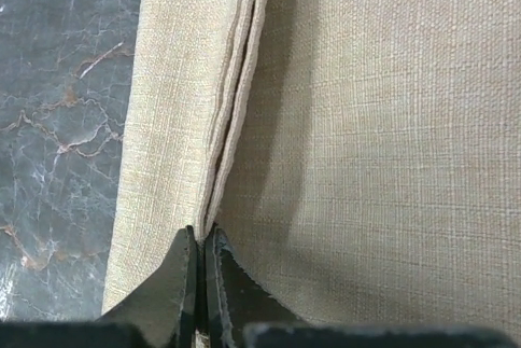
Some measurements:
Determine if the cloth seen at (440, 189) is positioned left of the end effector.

Nope

